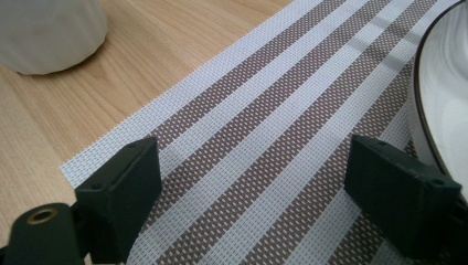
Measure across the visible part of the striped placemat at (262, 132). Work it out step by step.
Real size ≈ 12.9 cm
Edges: (107, 132), (423, 132)
Size in the image = 423 − 107 = 316 px
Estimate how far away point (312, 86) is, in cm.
12.8
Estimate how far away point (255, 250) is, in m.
0.09
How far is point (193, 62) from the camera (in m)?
0.14
